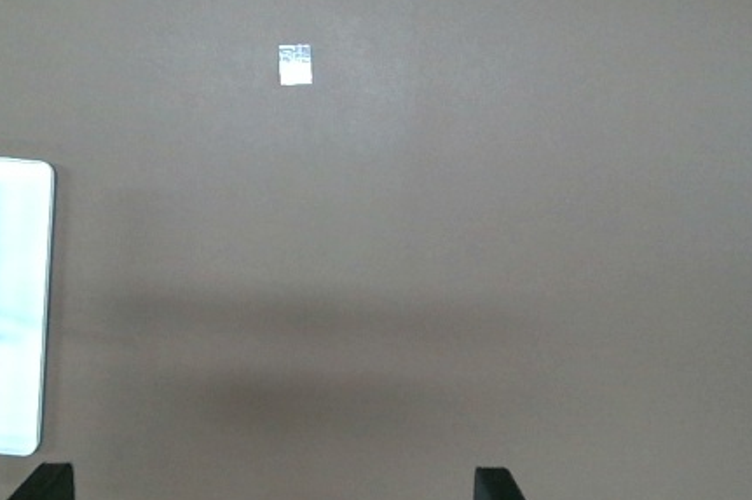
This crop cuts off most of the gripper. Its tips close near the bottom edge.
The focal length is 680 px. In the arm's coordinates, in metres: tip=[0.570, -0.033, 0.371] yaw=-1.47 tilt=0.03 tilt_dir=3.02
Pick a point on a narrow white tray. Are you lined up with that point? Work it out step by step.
Narrow white tray: pixel (9, 192)
Going straight down, the gripper lands at: (310, 247)
Gap right in the picture ≈ -0.237 m
Gap up in the picture ≈ 0.050 m
Picture right, in the arm's axes = (cos(yaw), sin(yaw)) = (cos(-1.47), sin(-1.47)) = (0.101, -0.995)
Picture up, in the arm's axes = (-sin(yaw), cos(yaw)) = (0.995, 0.101)
Move = gap right · picture right + gap up · picture up = -0.237 · (0.101, -0.995) + 0.050 · (0.995, 0.101) = (0.026, 0.241) m
New position = tip + move = (0.570, -0.033) + (0.026, 0.241) = (0.596, 0.208) m
Distance to move = √(0.026² + 0.241²) = 0.242 m
Lined up (within 0.02 m)? 0.242 ≥ 0.02, so no
